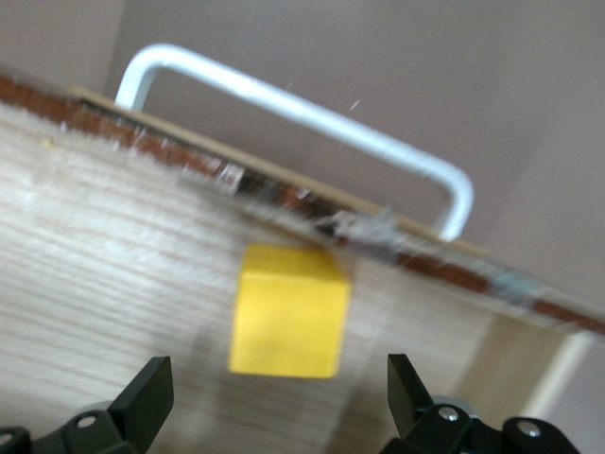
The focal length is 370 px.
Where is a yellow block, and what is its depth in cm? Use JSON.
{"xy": [293, 292], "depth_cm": 14.2}
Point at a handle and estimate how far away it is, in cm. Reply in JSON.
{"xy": [156, 57], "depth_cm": 14.2}
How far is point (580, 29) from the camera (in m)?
0.29
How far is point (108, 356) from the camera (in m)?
0.21
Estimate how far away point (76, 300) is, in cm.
19.5
